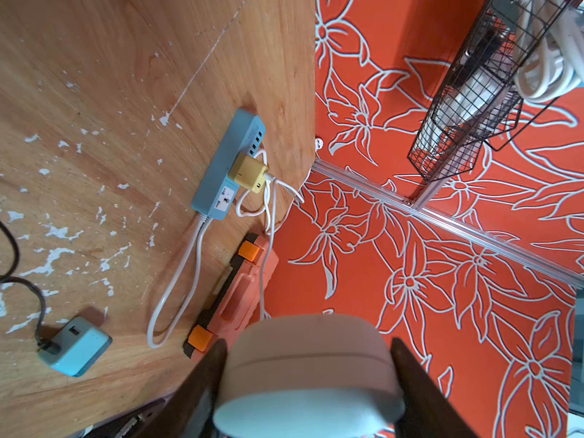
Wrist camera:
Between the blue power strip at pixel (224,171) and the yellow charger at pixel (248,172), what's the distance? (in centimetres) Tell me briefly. Roughly 3.6 cm.
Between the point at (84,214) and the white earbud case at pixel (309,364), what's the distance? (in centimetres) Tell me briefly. Roughly 25.9 cm.
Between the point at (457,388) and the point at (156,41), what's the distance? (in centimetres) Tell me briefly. Roughly 95.2 cm.
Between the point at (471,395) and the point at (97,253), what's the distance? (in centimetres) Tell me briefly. Roughly 91.4 cm.
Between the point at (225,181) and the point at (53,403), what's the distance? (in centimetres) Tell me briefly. Roughly 30.2 cm.
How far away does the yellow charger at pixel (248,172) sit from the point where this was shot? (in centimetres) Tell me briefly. That's 35.3 cm.
